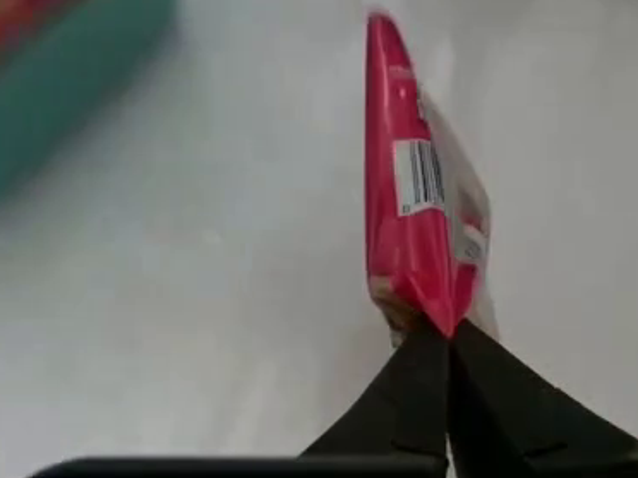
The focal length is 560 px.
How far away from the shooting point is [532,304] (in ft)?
0.91

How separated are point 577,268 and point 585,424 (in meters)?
0.26

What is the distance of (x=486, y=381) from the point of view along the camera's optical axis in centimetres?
7.6

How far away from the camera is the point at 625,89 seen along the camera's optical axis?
0.40 m

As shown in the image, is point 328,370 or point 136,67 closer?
point 328,370

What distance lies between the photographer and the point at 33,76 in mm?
302

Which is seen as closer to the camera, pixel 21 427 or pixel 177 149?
pixel 21 427

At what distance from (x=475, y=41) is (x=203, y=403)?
0.33 meters

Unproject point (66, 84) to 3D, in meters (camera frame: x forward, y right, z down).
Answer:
(0.332, -0.139, -0.086)

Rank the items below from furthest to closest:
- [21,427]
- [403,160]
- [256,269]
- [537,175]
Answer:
[537,175], [256,269], [21,427], [403,160]

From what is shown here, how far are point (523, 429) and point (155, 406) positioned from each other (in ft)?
0.67

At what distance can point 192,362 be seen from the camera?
25.1 cm

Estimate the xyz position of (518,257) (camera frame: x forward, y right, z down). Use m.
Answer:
(0.295, 0.110, 0.010)

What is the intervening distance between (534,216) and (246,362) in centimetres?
18.4

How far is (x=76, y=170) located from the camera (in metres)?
0.32

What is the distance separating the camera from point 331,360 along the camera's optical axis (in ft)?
0.83

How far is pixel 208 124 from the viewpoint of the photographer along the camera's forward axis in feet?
1.13

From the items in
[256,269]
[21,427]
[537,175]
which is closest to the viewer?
[21,427]

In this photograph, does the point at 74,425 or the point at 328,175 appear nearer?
the point at 74,425

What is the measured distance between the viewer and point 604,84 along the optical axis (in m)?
0.40

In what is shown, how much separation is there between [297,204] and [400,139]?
0.20m

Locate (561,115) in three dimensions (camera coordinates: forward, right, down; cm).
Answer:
(37.4, 17.1, -8.7)

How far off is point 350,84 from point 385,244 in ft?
0.95
